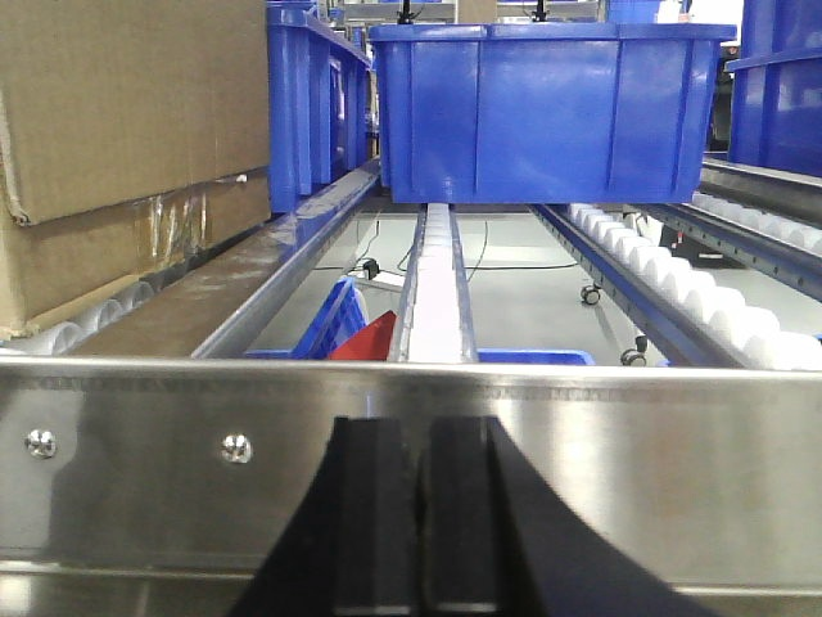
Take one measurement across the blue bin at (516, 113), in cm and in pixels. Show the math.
Physical size ≈ 33.3 cm
Endpoints: (382, 113), (708, 113)
Apparent size = 708 - 382 = 326 px
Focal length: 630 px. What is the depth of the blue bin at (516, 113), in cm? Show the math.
Depth = focal length · physical size / apparent size = 630 · 33.3 / 326 = 64.4 cm
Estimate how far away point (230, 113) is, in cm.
46.6
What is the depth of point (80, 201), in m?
0.296
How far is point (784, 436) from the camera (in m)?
0.192
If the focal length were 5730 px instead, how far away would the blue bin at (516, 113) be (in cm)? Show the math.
Depth = focal length · physical size / apparent size = 5730 · 33.3 / 326 = 585.3 cm
